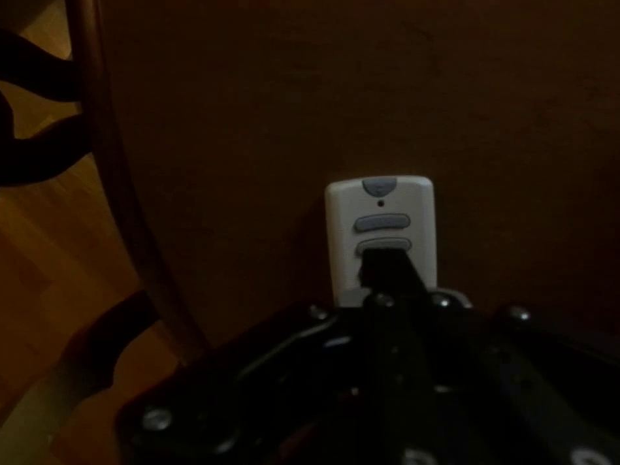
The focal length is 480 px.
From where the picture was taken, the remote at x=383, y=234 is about 22cm away.
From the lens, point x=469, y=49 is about 23cm away.
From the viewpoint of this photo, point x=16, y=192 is 98cm away.
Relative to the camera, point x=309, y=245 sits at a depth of 25cm.
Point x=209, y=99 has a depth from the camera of 23cm.
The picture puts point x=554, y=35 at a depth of 23cm.
